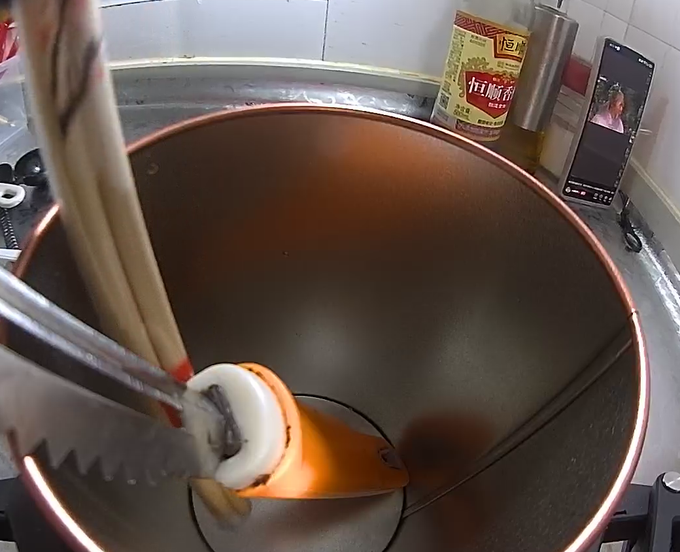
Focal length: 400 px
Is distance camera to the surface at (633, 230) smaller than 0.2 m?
No.
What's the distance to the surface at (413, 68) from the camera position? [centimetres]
Depth: 37.6 cm.
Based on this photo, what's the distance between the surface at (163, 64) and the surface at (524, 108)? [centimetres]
About 36.6 cm apart.
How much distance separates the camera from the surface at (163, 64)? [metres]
0.349 m, roughly.
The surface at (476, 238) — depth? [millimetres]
Its depth is about 115 mm.
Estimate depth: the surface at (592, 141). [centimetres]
About 30.8 cm.
